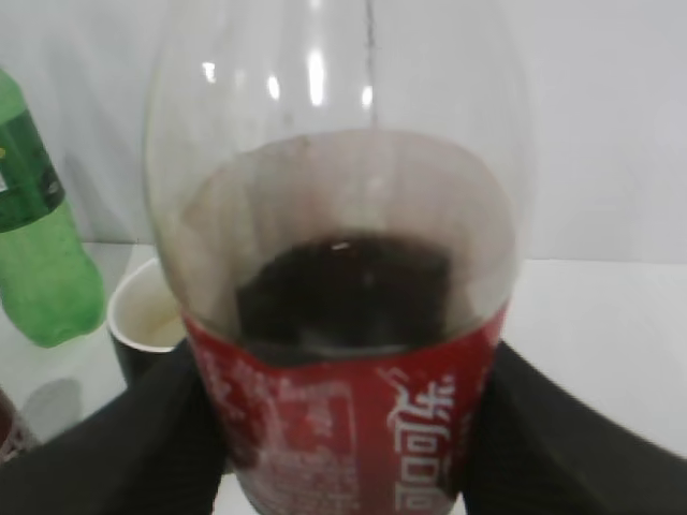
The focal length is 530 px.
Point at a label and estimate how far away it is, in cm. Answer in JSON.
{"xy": [356, 437], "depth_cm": 7.6}
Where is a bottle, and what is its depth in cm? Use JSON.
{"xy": [50, 283], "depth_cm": 31.4}
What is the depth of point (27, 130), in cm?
27.8
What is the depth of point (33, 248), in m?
0.297
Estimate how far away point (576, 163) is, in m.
0.334
